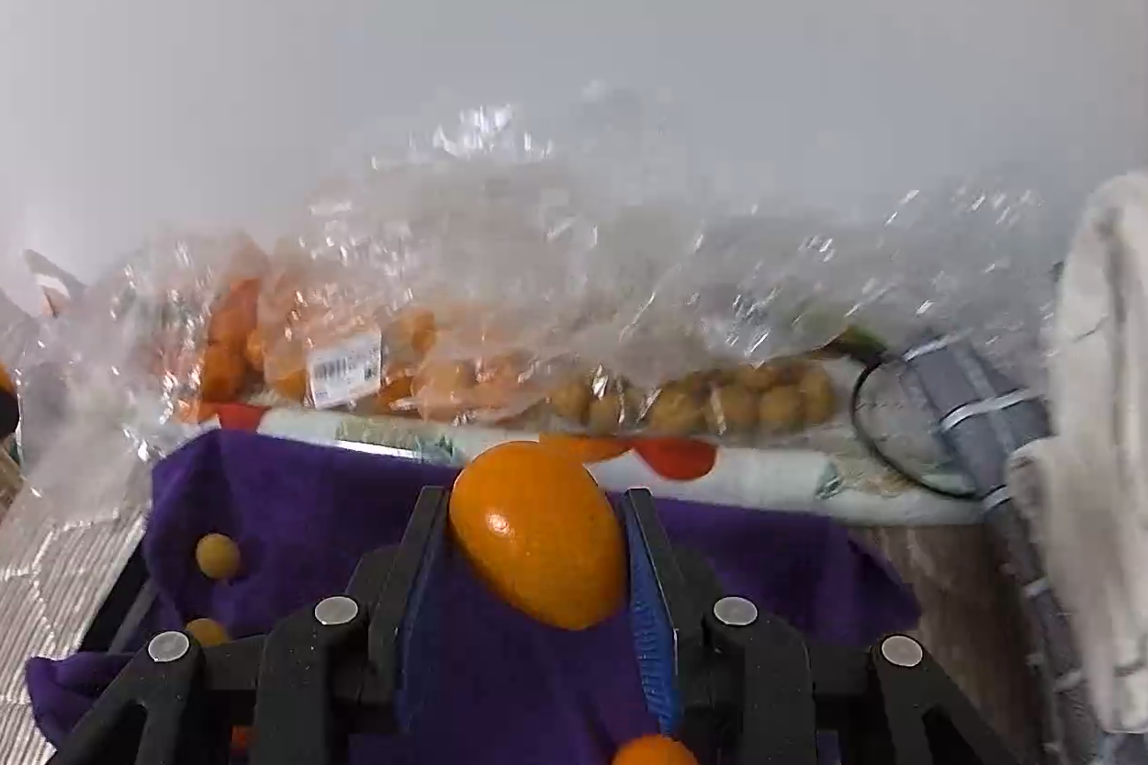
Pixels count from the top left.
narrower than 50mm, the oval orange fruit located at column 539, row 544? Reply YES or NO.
YES
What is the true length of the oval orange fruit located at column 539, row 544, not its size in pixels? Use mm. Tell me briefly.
close to 41mm
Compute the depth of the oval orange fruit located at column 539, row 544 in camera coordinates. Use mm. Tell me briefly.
Looks like 100mm.
